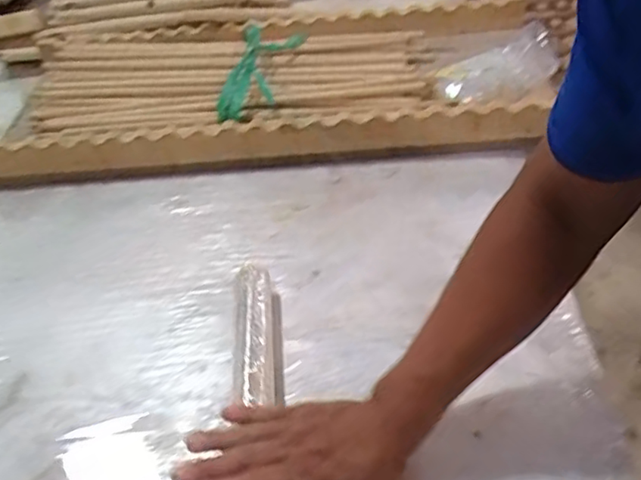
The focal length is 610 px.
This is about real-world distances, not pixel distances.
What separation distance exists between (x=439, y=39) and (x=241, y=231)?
0.50 metres

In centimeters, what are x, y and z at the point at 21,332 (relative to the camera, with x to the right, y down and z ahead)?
(-33.9, 10.6, 69.2)

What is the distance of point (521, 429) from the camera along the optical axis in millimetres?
547

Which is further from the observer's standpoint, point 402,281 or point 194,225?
point 194,225

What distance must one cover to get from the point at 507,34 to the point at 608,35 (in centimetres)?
75.4

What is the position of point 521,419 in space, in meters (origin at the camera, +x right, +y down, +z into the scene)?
(0.185, 0.164, 0.555)

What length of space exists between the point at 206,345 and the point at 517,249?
351 mm

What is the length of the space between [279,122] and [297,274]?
0.25m

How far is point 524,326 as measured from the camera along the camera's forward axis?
1.626 feet

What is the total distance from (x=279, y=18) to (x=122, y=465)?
0.81 meters

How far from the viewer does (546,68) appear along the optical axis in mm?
873

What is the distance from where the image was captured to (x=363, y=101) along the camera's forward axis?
87.7 cm

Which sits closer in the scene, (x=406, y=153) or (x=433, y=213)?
(x=433, y=213)

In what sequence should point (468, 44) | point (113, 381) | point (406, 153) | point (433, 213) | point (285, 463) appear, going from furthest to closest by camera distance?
1. point (468, 44)
2. point (406, 153)
3. point (433, 213)
4. point (113, 381)
5. point (285, 463)

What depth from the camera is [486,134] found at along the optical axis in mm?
834

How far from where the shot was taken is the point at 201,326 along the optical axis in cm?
68.8

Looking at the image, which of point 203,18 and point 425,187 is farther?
point 203,18

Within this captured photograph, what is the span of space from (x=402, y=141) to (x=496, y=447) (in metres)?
0.44

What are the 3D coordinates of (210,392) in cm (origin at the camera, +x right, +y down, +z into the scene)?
(-11.3, 15.7, 62.3)

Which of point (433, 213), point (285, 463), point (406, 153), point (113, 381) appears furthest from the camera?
point (406, 153)

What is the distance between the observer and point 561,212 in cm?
47.2

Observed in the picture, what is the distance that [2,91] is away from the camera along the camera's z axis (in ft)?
3.76

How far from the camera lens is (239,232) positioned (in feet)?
2.60
